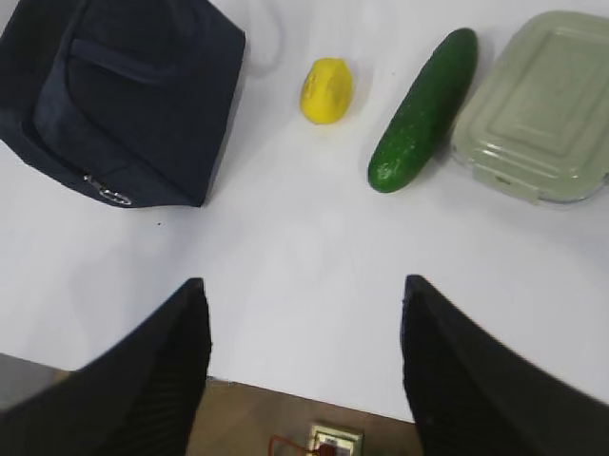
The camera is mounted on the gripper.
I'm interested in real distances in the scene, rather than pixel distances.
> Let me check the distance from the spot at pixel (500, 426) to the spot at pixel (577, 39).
roughly 34.2 centimetres
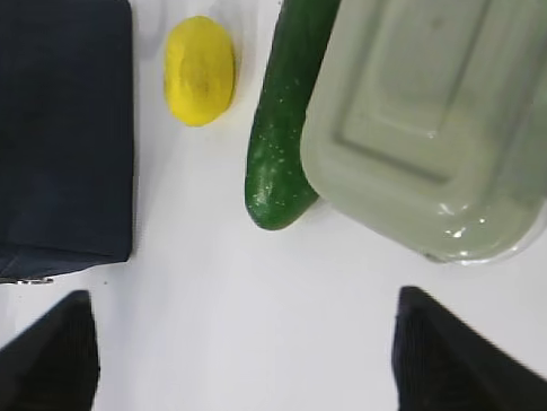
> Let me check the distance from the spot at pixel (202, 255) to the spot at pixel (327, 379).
roughly 13.2 centimetres
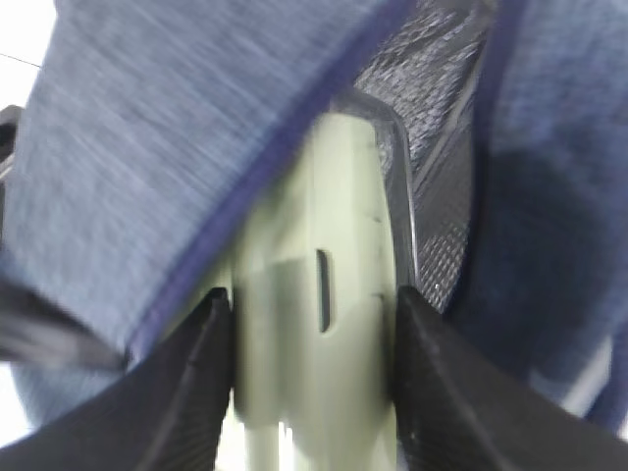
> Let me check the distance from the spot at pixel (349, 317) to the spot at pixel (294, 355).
roughly 1.3 centimetres
